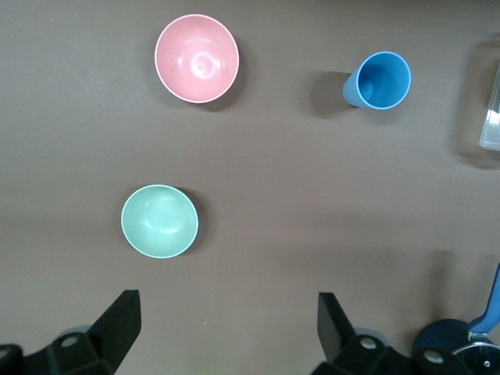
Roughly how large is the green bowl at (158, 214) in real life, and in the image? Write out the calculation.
True span ~ 13.5 cm
Edges: (121, 221), (198, 221)
Span in pixels = 198 - 121 = 77 px
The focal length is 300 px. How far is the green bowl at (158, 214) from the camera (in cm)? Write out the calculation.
Depth = focal length * true span / span in pixels = 300 * 13.5 / 77 = 52.6 cm
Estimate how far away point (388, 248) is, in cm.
60.1
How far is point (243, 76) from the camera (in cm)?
54.0
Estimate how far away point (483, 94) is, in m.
0.553
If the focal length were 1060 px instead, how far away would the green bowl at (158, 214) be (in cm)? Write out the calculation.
Depth = focal length * true span / span in pixels = 1060 * 13.5 / 77 = 185.8 cm
